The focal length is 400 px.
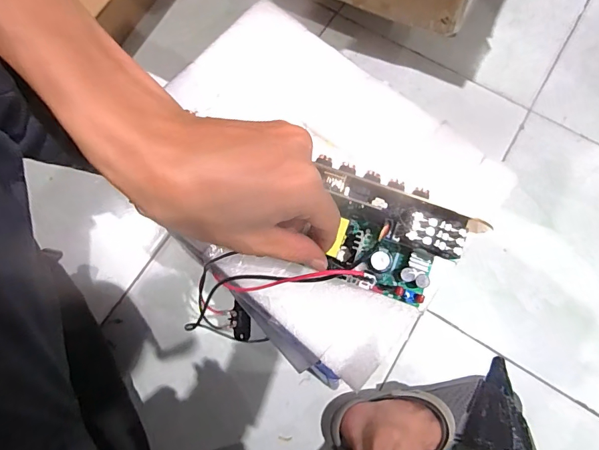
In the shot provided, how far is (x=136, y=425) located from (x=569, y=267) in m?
0.644

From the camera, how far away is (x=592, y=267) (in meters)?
0.587

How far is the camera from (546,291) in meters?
0.590

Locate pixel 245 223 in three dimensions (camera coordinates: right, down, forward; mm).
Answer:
(-26, -1, 199)

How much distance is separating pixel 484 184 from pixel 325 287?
5.98 inches

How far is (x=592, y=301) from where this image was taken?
0.576 metres

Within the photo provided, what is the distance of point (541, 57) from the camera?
685 mm

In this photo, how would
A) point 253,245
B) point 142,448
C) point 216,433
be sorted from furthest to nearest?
point 216,433 > point 142,448 > point 253,245

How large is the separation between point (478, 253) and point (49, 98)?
58.6 cm

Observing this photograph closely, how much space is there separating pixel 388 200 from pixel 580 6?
0.764 m

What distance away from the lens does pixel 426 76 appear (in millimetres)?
691

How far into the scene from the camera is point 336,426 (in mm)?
535

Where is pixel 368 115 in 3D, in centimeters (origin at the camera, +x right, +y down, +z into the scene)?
(6.1, -9.6, 33.8)

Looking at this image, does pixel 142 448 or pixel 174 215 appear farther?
pixel 142 448

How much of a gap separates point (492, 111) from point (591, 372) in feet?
1.421

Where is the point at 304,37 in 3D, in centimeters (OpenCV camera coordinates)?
(0.5, -17.4, 36.0)

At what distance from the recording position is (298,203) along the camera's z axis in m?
0.195

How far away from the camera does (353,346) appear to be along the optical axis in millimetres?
290

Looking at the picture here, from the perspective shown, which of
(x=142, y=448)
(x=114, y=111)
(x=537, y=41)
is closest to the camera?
(x=114, y=111)

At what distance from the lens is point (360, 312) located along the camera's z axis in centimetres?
29.6

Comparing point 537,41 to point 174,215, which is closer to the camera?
point 174,215

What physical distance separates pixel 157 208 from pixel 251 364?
18.04 inches

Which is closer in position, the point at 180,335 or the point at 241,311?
the point at 241,311
